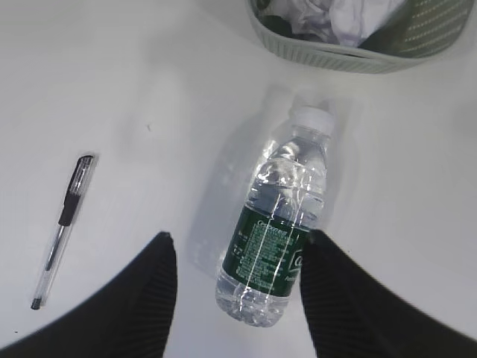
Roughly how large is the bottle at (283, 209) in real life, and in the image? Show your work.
Real size ≈ 17.5 cm
Opposite edges: (242, 320), (320, 110)
Size in the image = √((320 - 242)² + (320 - 110)²) = 224 px
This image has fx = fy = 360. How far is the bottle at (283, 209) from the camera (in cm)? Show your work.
Distance from the camera = focal length · real size / size in the image = 360 · 17.5 / 224 = 28.1 cm
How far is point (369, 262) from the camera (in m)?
0.327
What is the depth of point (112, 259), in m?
0.342
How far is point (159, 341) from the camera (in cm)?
9.8
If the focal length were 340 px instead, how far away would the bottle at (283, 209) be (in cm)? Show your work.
Distance from the camera = focal length · real size / size in the image = 340 · 17.5 / 224 = 26.6 cm
